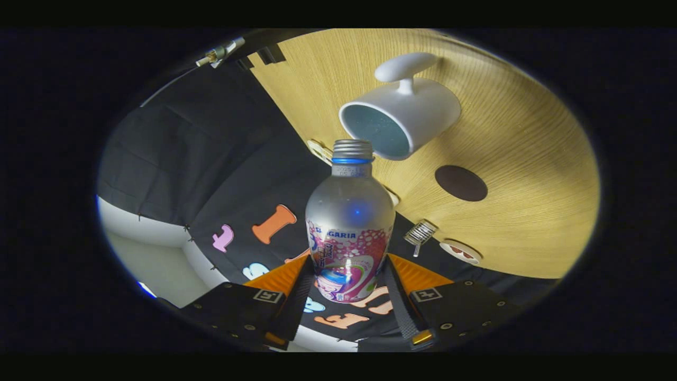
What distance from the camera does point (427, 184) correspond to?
0.275 metres

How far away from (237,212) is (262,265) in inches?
12.02

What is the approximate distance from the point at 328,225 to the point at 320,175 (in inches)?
24.47

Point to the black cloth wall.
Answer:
[175, 148]

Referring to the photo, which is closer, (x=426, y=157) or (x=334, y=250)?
(x=334, y=250)

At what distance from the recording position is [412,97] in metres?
0.090

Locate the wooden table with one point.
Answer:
(528, 159)

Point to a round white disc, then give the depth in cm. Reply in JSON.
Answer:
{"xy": [460, 251], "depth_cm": 39.5}

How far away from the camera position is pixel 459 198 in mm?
229

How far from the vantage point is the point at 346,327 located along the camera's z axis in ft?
2.092

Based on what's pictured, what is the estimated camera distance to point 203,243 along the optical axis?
688 mm

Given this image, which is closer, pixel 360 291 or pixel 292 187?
pixel 360 291

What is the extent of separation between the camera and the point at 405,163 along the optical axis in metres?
0.271

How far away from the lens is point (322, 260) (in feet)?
0.354

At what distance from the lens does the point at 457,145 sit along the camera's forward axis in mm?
151

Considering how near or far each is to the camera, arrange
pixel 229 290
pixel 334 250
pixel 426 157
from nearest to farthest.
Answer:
pixel 229 290
pixel 334 250
pixel 426 157

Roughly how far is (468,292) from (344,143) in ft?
0.388

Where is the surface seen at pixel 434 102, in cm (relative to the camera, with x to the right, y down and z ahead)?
(6.6, -7.8, 9.3)

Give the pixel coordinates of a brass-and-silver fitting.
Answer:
(218, 53)

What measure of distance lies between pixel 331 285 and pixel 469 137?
0.645 ft

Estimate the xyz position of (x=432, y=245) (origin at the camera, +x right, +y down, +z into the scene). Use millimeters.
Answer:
(425, 255, 701)
